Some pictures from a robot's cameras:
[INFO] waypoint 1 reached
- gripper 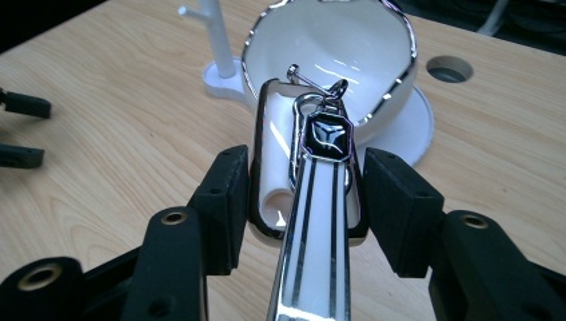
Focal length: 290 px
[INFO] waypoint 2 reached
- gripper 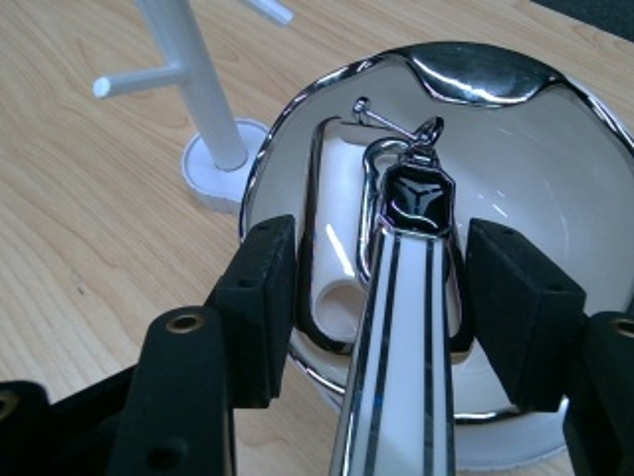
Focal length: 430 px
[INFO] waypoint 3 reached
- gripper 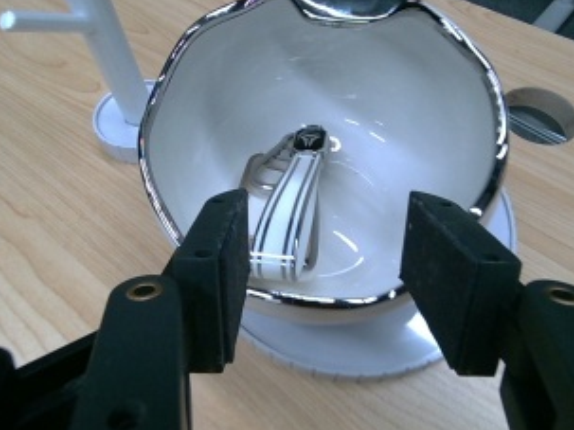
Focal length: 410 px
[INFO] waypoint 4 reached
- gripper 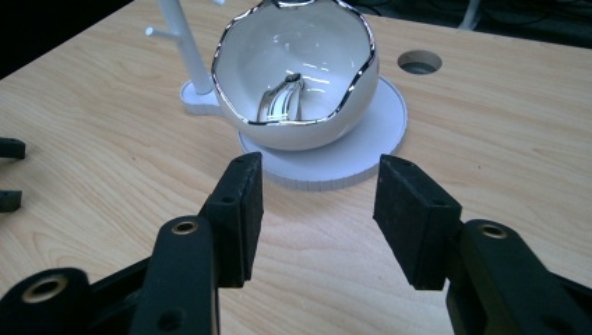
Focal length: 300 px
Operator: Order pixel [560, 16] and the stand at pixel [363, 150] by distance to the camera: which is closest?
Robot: The stand at pixel [363, 150].
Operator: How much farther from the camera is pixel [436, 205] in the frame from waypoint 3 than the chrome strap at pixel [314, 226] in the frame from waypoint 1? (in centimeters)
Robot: 2.1 cm.
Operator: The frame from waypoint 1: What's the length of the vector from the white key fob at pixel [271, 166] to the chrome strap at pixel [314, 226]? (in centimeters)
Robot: Roughly 3.0 cm.
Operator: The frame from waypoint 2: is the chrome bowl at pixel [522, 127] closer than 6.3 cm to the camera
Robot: No.
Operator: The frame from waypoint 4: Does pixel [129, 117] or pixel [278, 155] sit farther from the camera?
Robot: Pixel [129, 117].
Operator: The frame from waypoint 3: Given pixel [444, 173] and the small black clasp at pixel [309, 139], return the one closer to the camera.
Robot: Pixel [444, 173].
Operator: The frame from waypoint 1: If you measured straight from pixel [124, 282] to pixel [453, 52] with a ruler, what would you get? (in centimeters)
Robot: Roughly 40.0 cm.
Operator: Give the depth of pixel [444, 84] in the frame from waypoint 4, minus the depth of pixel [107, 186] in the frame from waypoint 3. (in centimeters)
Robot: 7.9 cm.
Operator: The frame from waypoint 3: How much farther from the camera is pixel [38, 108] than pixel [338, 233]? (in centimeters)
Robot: Roughly 8.2 cm.
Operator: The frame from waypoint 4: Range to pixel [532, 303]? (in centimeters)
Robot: Roughly 5.1 cm.
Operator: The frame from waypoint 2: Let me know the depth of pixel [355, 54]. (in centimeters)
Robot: Roughly 30.3 cm.
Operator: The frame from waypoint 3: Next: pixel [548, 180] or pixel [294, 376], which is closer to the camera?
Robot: Pixel [294, 376].
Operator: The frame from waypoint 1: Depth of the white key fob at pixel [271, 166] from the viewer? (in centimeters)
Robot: Roughly 9.6 cm.
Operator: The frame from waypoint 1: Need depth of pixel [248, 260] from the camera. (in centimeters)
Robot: Roughly 22.4 cm.
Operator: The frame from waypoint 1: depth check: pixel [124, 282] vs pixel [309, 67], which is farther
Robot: Pixel [309, 67].
